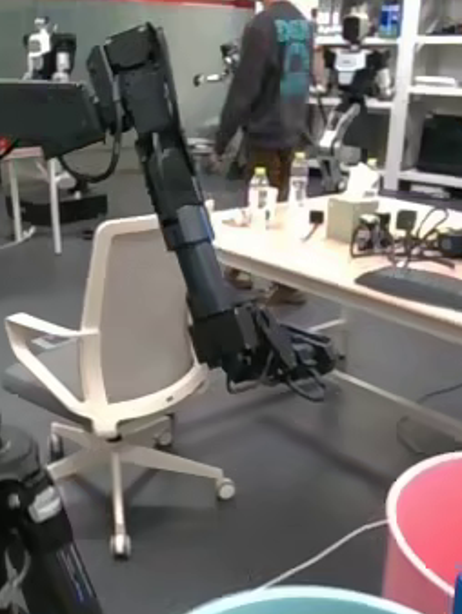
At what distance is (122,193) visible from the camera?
6.61 metres

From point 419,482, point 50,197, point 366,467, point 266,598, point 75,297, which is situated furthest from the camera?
point 50,197

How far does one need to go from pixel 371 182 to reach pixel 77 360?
1.11 m

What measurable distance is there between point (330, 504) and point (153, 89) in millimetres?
1836

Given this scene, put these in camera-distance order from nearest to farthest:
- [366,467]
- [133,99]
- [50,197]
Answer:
[133,99]
[366,467]
[50,197]

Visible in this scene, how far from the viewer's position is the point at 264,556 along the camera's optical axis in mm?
1921

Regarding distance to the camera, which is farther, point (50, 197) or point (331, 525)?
point (50, 197)

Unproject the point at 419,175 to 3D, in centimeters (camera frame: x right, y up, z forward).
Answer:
(184.1, 127.2, 734.8)

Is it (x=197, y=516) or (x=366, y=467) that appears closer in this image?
(x=197, y=516)

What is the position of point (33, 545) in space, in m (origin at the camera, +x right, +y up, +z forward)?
(-0.175, -0.211, 0.603)

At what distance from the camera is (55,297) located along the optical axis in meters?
4.11

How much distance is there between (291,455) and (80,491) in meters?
0.74

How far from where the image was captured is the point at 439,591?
32.3 cm

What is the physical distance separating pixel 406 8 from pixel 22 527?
7301 millimetres

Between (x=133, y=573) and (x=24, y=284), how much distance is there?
9.266 feet

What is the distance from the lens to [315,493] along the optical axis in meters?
2.24

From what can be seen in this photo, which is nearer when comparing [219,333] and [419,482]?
[419,482]

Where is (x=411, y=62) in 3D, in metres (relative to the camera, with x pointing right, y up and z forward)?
(1.691, 2.274, 7.146)

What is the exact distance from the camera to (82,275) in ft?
14.93

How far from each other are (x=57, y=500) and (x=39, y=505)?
0.069 feet

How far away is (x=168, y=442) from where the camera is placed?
2.49 meters

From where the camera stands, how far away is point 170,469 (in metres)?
2.35

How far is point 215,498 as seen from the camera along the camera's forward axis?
2.20 metres
